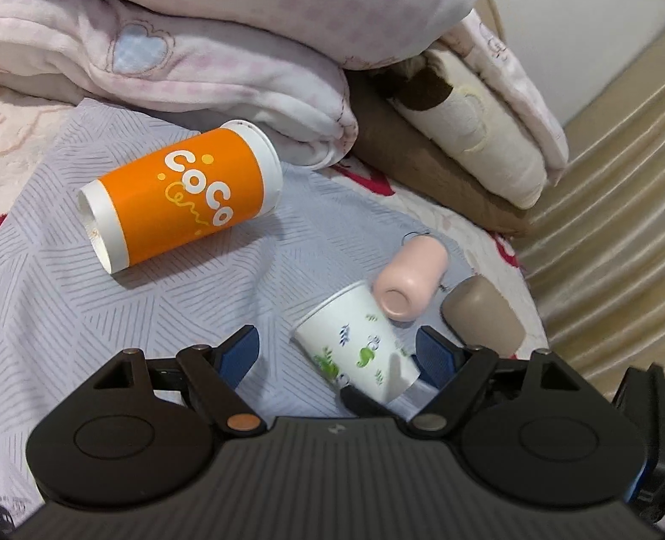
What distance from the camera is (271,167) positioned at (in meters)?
0.219

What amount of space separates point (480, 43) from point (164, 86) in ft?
1.483

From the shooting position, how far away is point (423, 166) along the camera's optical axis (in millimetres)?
532

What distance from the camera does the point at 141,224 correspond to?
0.516ft

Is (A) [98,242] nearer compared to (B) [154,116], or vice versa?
(A) [98,242]

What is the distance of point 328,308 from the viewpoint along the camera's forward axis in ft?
0.653

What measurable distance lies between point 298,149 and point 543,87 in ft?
3.816

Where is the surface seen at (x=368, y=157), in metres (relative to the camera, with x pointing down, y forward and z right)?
(-0.189, 0.510, 0.061)

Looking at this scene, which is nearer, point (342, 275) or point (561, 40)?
point (342, 275)

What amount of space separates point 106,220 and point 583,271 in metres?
1.247

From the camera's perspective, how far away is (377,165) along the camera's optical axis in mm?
526

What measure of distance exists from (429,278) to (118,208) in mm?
271

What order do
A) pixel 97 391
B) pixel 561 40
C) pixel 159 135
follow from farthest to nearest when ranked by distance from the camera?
pixel 561 40 → pixel 159 135 → pixel 97 391

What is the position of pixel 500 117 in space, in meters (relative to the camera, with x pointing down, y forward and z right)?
(-0.278, 0.476, 0.311)

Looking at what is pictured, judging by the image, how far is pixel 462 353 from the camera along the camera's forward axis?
4.36 inches

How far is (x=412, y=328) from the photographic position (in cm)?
33.8

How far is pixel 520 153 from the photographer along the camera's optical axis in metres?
0.543
